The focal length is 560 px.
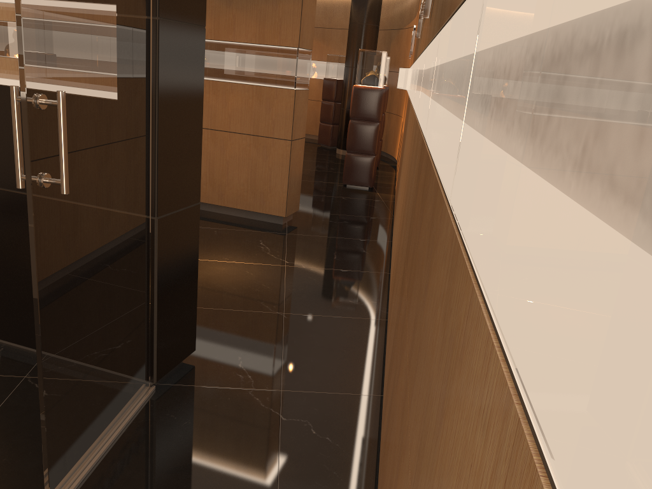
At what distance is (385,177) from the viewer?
9.77 m

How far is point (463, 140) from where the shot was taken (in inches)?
39.2

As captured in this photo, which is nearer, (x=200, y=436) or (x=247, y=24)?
(x=200, y=436)

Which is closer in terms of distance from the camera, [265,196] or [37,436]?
[37,436]

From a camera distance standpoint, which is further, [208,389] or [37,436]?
[208,389]

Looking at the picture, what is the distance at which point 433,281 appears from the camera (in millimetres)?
1132

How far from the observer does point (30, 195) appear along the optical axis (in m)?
1.74

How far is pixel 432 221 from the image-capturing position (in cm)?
134

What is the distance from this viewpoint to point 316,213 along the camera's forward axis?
685cm

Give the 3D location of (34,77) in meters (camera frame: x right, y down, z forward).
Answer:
(-0.87, -0.50, 1.67)

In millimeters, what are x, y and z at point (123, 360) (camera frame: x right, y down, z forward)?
(-915, 524, 2546)

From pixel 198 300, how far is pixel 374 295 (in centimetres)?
137

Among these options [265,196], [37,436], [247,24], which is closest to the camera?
[37,436]

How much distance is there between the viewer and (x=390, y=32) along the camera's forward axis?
11830mm

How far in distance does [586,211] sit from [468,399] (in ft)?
1.06

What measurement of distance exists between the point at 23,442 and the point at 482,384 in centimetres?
252

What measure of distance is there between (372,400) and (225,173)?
12.5ft

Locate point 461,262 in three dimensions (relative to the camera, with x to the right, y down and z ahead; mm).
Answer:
(190, 24, 787)

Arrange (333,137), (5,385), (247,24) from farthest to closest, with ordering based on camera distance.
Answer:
(333,137), (247,24), (5,385)

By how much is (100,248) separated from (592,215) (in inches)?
84.5

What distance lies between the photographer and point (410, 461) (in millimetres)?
1133

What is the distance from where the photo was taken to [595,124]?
1.13 ft

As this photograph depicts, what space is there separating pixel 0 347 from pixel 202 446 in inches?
57.8
